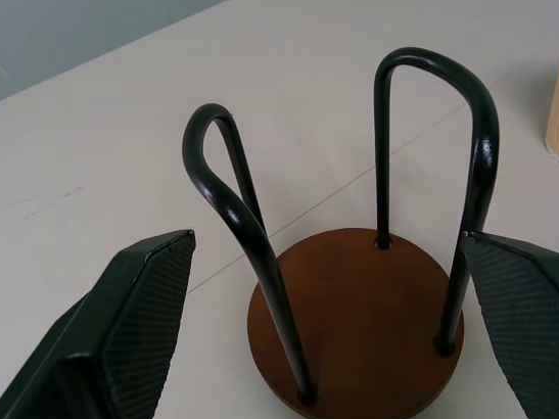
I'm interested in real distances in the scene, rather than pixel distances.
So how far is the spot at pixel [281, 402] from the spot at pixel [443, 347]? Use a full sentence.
The spot at pixel [281, 402] and the spot at pixel [443, 347] sit about 0.078 m from each other.
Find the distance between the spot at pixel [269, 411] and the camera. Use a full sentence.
Seen from the camera, the spot at pixel [269, 411] lies at a depth of 0.185 m.
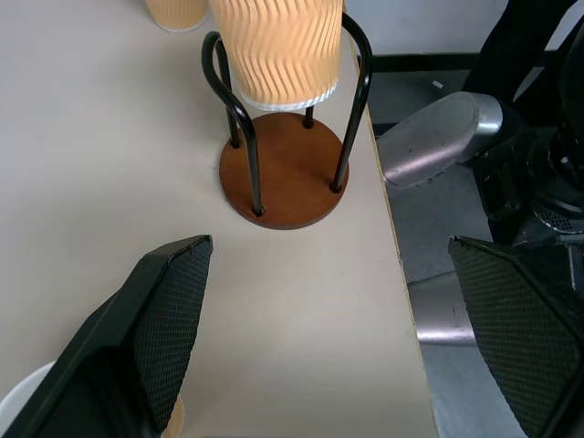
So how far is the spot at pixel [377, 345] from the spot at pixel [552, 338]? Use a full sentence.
The spot at pixel [377, 345] and the spot at pixel [552, 338] sit about 0.208 m from each other.
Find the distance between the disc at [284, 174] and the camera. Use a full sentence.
Seen from the camera, the disc at [284, 174] lies at a depth of 0.283 m.
